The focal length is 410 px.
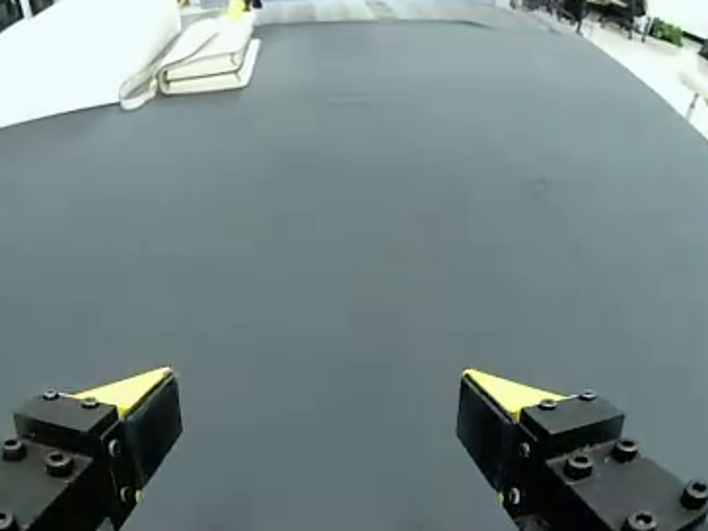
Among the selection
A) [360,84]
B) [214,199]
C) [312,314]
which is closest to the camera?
[312,314]

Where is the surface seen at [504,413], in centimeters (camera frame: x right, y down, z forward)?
(3.5, 3.4, 8.6)

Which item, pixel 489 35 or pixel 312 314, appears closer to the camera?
pixel 312 314

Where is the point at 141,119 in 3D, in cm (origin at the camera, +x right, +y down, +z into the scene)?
(-30.3, -20.7, 50.7)

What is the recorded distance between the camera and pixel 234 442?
0.788ft

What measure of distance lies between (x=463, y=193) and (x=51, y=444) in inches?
15.65

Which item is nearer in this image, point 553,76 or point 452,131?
point 452,131

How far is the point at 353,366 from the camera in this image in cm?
28.1

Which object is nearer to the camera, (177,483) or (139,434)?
(139,434)

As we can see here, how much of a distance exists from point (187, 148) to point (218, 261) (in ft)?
0.644

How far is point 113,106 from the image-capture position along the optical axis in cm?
54.2

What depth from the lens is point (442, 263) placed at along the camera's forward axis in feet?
1.127

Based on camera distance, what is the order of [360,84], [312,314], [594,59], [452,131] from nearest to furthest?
[312,314] → [452,131] → [360,84] → [594,59]

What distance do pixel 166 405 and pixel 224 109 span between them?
1.644ft

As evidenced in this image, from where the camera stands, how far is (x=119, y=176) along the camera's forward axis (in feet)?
1.371

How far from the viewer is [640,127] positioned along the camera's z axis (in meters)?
0.532

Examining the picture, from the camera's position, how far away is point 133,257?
33.9 centimetres

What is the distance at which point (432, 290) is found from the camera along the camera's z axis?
0.325 m

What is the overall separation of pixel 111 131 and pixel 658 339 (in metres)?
0.694

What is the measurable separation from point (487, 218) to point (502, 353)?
0.143 metres

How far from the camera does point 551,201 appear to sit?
400mm

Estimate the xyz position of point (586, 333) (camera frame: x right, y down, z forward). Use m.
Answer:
(0.191, 0.058, 0.297)

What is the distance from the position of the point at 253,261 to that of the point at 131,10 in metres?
0.543
